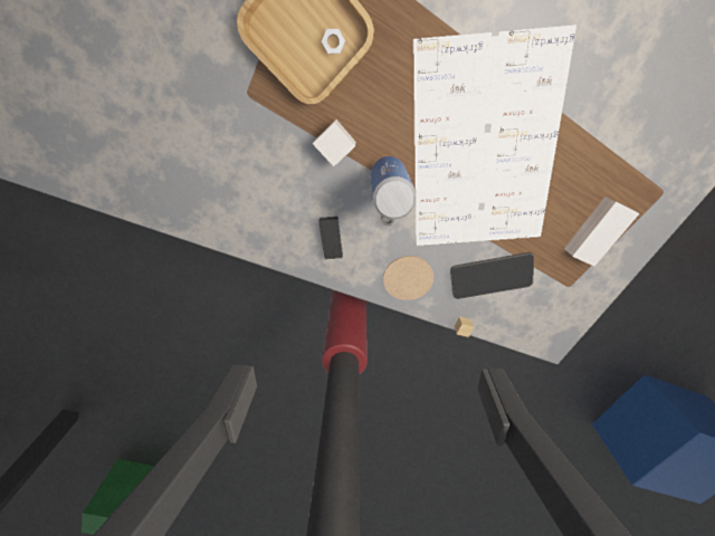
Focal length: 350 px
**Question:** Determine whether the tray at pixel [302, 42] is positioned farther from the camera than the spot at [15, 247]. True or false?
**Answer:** false

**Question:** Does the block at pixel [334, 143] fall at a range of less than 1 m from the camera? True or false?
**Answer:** true

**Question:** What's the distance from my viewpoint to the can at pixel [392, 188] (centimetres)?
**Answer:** 41.4 cm from the camera.

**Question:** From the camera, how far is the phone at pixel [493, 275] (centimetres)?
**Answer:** Roughly 61.1 cm.

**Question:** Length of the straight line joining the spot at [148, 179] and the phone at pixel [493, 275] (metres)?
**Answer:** Somewhere around 0.586 m.

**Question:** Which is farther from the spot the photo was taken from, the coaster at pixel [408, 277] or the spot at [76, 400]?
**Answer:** The spot at [76, 400] is further.

